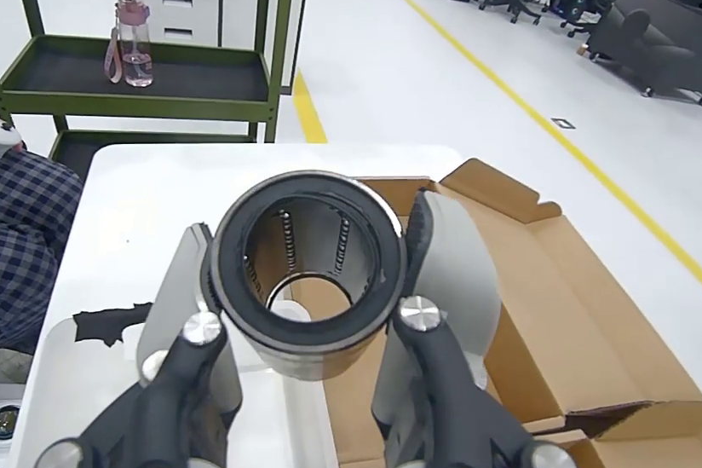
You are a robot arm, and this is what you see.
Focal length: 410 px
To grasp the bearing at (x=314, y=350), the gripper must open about 5.1cm.
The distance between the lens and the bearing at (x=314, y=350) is 9.6cm.
